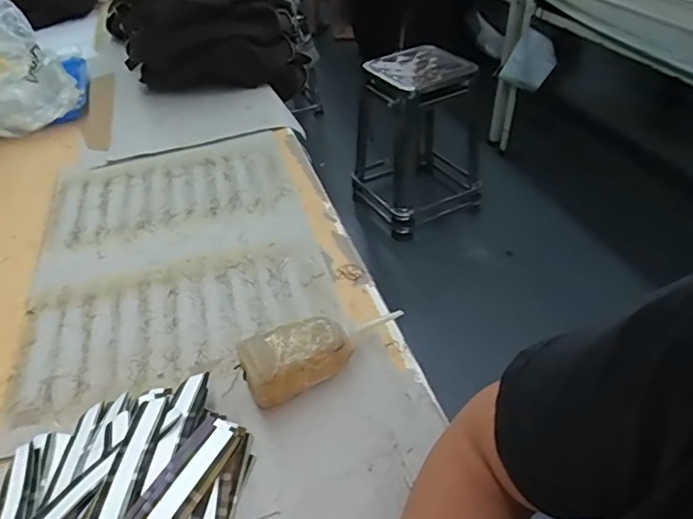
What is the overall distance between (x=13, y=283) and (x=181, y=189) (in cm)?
26.5

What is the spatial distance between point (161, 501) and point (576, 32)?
160.7cm

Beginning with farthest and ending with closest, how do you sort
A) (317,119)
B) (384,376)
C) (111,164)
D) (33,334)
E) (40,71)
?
1. (317,119)
2. (40,71)
3. (111,164)
4. (33,334)
5. (384,376)

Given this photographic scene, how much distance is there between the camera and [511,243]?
1692 millimetres

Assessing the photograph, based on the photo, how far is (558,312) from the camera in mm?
1742

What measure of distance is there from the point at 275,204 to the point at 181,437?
1.279ft

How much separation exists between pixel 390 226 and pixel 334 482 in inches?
52.95

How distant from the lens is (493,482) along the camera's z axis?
354 mm

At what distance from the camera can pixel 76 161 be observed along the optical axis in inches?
34.30

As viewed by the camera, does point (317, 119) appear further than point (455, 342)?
Yes

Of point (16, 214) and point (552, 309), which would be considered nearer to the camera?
point (16, 214)

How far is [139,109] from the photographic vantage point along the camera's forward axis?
1.027 metres

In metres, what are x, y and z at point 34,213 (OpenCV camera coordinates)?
(-0.465, -0.069, 0.775)

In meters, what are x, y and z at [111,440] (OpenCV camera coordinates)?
(-0.205, 0.157, 0.456)

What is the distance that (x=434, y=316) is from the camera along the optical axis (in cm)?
181.9

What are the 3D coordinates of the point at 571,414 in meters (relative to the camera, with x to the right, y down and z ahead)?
(0.113, 0.079, 0.276)

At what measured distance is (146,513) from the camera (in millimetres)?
387

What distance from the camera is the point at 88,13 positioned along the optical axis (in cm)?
144.7

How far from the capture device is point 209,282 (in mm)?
646

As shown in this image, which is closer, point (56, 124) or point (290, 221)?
point (290, 221)

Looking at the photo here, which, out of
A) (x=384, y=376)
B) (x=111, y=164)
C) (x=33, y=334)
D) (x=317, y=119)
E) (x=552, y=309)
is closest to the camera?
(x=384, y=376)

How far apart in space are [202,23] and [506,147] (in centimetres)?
135.2

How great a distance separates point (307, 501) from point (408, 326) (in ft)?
4.586
